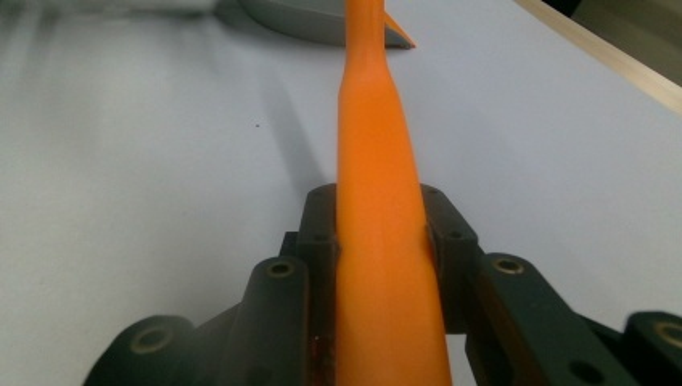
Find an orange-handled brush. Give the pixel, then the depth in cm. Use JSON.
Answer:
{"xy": [378, 145], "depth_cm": 8.9}

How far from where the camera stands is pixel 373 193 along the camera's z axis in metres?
0.085

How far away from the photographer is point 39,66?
230 mm

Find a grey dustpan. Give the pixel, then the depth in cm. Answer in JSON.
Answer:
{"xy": [322, 24], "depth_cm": 26.6}

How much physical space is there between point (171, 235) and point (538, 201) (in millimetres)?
186

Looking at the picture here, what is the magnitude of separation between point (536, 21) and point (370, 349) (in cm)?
41.2

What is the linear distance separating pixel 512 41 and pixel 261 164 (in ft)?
0.902

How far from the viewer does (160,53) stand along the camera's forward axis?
252mm

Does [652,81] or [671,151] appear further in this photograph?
[652,81]

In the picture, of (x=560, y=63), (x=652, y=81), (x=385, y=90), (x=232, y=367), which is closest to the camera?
(x=232, y=367)

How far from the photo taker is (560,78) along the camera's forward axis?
28.6 centimetres

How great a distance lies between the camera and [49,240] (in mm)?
148

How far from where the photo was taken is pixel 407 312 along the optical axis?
6.8cm

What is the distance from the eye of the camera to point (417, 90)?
0.251 meters

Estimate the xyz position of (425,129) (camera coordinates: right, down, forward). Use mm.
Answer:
(54, -40, 223)

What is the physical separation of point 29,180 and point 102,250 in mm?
61

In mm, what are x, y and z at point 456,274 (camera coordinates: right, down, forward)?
(25, 18, 76)

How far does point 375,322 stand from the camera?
0.223 ft

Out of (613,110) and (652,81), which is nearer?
(613,110)
